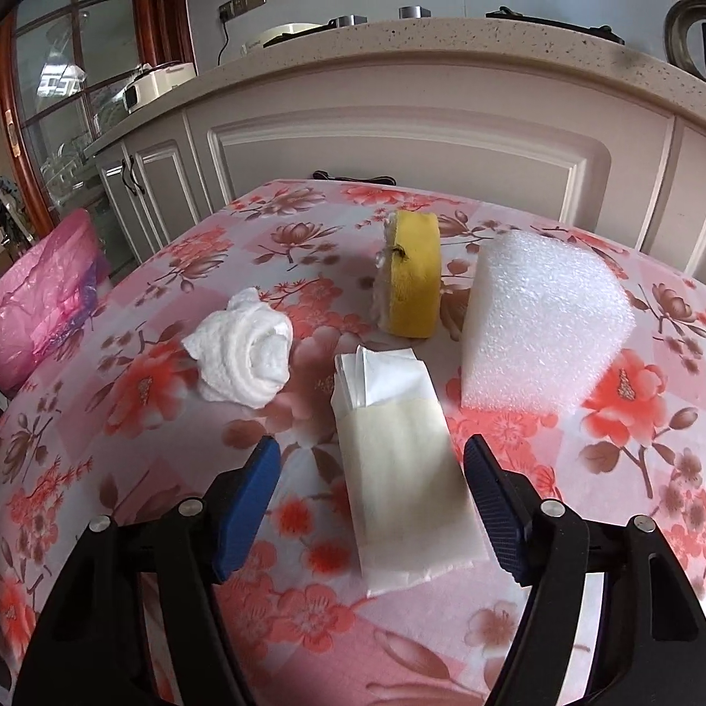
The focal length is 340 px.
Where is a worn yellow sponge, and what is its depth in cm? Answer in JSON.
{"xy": [414, 272], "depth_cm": 14.8}
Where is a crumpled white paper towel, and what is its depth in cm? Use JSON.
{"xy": [243, 359], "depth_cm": 13.9}
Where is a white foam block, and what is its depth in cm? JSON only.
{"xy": [539, 321], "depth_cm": 10.6}
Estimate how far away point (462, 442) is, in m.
0.141
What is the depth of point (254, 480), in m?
0.090
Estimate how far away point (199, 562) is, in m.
0.056
